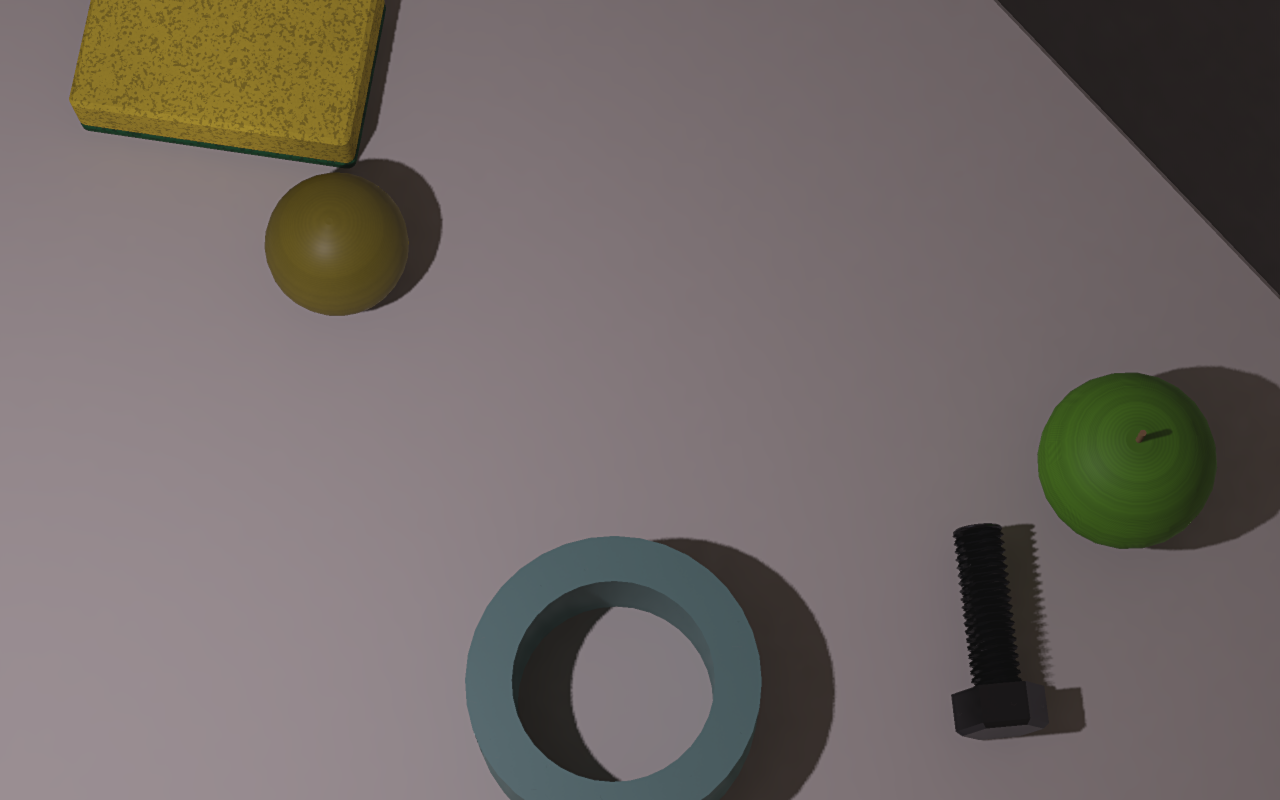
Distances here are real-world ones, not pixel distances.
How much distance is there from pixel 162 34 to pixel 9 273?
0.115 metres

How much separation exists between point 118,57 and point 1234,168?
1.010 meters

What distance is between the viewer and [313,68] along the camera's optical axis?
1.223 m

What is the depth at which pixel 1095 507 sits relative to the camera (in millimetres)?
1150

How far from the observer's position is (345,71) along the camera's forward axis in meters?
1.222

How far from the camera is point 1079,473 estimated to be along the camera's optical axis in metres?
1.150

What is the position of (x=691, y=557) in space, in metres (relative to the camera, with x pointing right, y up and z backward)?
(0.020, -0.062, -1.199)

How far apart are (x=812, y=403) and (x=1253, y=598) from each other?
7.45 inches

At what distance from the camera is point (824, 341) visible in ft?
4.009

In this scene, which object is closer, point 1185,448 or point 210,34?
point 1185,448

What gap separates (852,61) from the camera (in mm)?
1254

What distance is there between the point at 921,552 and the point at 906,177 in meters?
0.156

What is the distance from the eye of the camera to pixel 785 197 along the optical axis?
1.239 m

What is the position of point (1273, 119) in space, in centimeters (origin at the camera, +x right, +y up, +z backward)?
(40.1, 17.8, -192.7)

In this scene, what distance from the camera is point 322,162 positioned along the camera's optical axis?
1.240 metres

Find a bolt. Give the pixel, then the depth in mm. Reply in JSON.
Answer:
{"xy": [991, 645], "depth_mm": 1164}

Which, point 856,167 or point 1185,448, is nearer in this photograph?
point 1185,448
